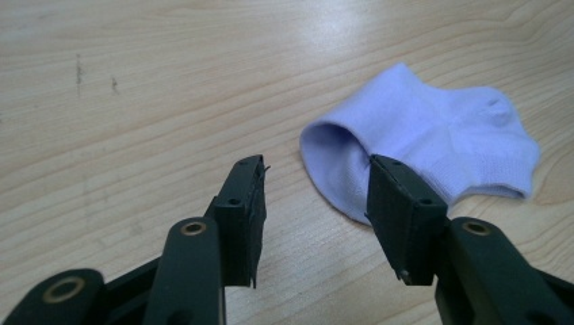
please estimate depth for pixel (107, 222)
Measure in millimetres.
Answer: 140 mm.
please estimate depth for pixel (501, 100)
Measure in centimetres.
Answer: 17.3 cm.
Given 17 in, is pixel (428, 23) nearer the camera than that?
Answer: Yes.
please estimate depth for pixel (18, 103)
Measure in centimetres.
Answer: 17.6 cm.
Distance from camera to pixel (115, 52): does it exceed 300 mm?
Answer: No.
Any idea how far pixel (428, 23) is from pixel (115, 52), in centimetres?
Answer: 22.9 cm.
